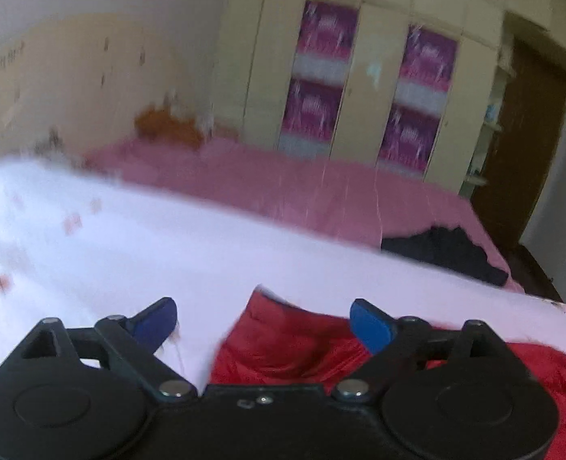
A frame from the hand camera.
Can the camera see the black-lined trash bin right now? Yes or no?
No.
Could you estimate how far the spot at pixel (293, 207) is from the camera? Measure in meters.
1.06 m.
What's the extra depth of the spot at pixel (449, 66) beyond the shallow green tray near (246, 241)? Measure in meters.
I can't answer that: there isn't a shallow green tray in the photo.
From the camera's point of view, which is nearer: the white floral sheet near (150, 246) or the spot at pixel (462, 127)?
The white floral sheet near (150, 246).
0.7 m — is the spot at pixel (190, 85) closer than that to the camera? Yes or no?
No.
